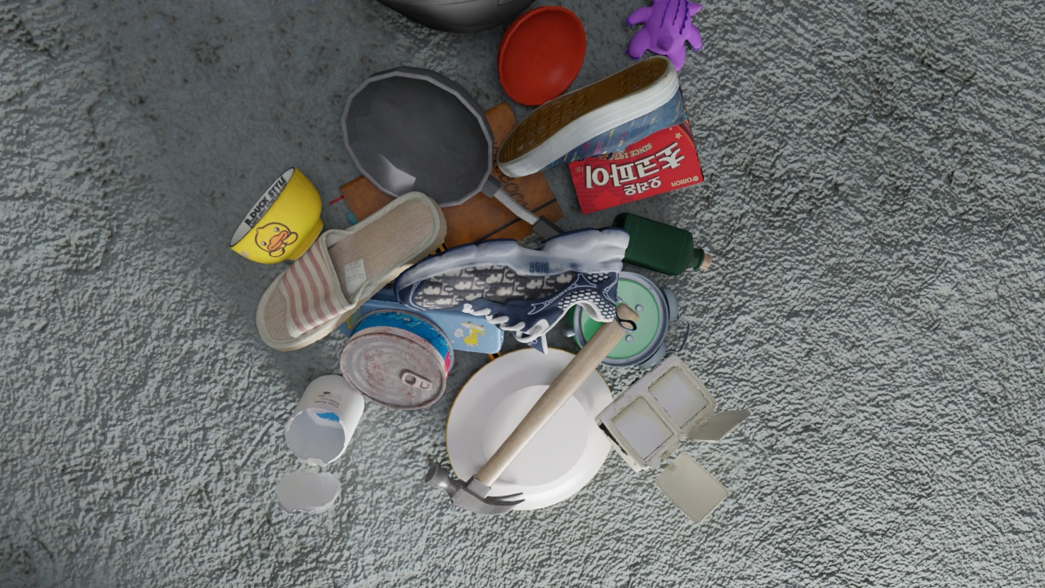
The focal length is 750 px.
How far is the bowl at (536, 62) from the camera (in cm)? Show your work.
Opposite edges: (540, 6), (540, 105)
Real size parallel to the image plane ≈ 11.9 cm
Size in the image = 105 - 6 = 99 px
Depth = focal length · real size / size in the image = 750 · 11.9 / 99 = 90.2 cm
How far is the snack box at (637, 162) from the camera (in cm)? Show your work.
Opposite edges: (573, 185), (696, 150)
Real size parallel to the image plane ≈ 15.8 cm
Size in the image = √((696 - 573)² + (185 - 150)²) = 128 px
Depth = focal length · real size / size in the image = 750 · 15.8 / 128 = 92.6 cm
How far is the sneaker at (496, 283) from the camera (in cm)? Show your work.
Opposite edges: (393, 290), (622, 264)
Real size parallel to the image plane ≈ 25.7 cm
Size in the image = √((622 - 393)² + (290 - 264)²) = 230 px
Depth = focal length · real size / size in the image = 750 · 25.7 / 230 = 83.8 cm
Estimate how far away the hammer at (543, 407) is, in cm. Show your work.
Opposite edges: (435, 488), (638, 314)
Real size parallel to the image plane ≈ 33.1 cm
Size in the image = √((638 - 435)² + (488 - 314)²) = 267 px
Depth = focal length · real size / size in the image = 750 · 33.1 / 267 = 93.0 cm
